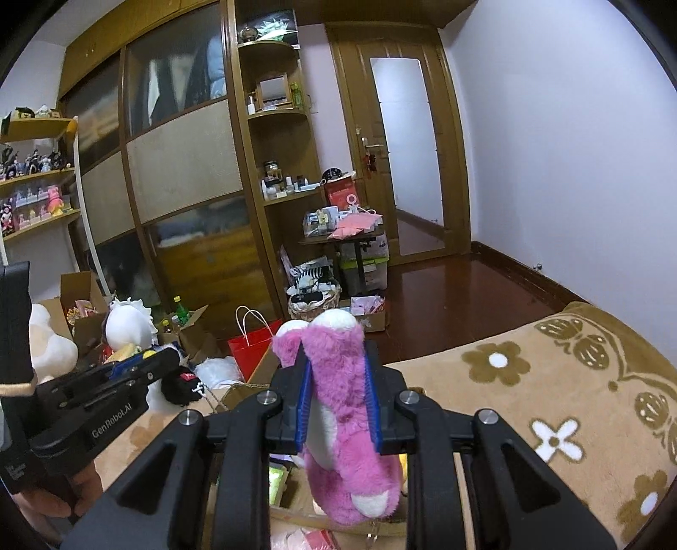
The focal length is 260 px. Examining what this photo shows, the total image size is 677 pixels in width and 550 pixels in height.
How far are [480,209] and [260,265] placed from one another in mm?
1700

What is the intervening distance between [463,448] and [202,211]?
4.835ft

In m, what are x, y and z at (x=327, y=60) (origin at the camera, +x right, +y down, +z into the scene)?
(-0.070, -1.563, 1.360)

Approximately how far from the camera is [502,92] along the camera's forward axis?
3.574ft

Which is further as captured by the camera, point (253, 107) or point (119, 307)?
point (253, 107)

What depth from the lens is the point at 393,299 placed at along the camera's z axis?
5.267 feet

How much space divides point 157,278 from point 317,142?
1.325 m

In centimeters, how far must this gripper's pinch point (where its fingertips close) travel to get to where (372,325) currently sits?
113.5

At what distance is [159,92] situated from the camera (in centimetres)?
86.7

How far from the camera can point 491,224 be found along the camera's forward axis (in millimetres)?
1733

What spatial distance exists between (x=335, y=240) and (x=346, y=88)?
1.218 metres

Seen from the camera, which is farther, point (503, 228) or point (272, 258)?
point (503, 228)

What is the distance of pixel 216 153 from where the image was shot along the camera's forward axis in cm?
103.3

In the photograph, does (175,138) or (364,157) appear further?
(364,157)

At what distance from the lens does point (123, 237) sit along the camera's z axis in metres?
1.170

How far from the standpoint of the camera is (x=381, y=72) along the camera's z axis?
4.771 ft

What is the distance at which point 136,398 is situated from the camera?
0.106 metres

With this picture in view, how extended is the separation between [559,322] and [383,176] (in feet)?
5.215

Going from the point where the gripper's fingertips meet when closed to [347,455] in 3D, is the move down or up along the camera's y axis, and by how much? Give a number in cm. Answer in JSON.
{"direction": "down", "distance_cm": 2.7}

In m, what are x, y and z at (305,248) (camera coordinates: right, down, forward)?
(-0.186, -0.189, 1.494)

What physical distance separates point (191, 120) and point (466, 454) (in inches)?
56.50

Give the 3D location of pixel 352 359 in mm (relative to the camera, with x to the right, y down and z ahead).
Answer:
(6, 31, 101)

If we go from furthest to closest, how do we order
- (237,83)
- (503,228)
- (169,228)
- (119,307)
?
(503,228), (169,228), (237,83), (119,307)

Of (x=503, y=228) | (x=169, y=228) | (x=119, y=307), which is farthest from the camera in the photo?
(x=503, y=228)

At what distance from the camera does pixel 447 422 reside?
0.221ft

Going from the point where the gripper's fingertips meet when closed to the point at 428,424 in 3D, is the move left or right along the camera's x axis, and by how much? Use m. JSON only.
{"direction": "right", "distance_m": 0.025}

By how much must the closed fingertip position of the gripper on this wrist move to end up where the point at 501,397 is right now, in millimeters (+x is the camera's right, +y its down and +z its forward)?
(239, 134, 171)
